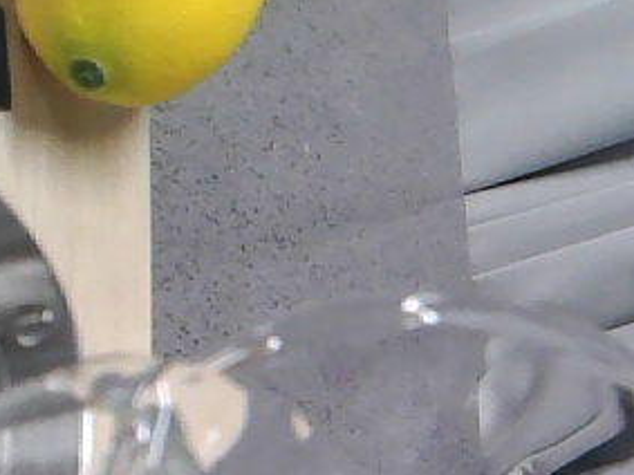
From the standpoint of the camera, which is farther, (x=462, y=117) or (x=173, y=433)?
(x=462, y=117)

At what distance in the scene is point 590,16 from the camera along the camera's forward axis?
2.190 ft

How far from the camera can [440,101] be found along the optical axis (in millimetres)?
672

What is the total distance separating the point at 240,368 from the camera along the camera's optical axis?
4.33 inches

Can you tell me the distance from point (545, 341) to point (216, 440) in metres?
0.046

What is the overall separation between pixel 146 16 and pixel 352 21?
310mm

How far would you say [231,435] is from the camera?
93 mm

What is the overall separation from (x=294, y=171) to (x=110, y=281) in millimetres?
171

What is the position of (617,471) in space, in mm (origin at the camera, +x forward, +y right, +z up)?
(113, 32, -25)

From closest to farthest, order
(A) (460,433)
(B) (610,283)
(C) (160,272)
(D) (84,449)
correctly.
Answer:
1. (A) (460,433)
2. (D) (84,449)
3. (C) (160,272)
4. (B) (610,283)

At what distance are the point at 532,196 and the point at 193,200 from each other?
308 millimetres

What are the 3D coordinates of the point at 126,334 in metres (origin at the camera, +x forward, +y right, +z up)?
(0.326, -0.055, -0.029)

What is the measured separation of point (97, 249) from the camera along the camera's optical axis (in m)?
0.324

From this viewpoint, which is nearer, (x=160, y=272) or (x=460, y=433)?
(x=460, y=433)

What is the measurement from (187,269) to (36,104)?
9.7 centimetres

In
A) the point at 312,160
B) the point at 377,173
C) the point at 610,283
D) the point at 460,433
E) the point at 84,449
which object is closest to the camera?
the point at 460,433

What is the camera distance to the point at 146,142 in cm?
35.7

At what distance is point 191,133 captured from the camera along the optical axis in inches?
16.41

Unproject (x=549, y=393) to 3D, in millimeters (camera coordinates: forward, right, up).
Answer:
(118, 26, -17)

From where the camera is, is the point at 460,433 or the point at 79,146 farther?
the point at 79,146

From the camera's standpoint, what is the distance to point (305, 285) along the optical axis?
469 mm

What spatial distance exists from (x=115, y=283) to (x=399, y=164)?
0.952 feet

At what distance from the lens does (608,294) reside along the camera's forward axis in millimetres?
608
